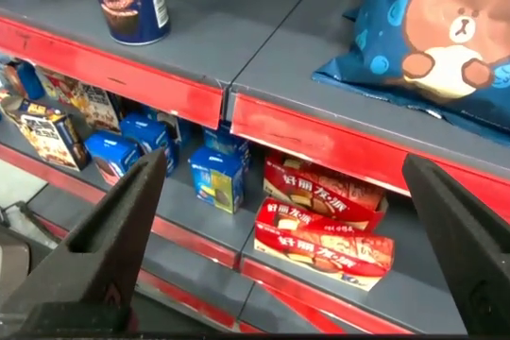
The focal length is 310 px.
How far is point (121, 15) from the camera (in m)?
0.306
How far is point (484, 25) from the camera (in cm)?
22.0
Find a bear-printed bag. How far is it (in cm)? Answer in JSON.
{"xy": [456, 58], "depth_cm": 23.4}
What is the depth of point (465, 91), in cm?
24.2
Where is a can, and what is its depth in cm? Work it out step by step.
Pixel: (137, 18)
Edges: (107, 22), (169, 22)
Size in the image = 169 - 107 = 62 px
Physical size: about 6.2 cm
Depth = focal length * physical size / size in the image = 310 * 6.2 / 62 = 31.0 cm
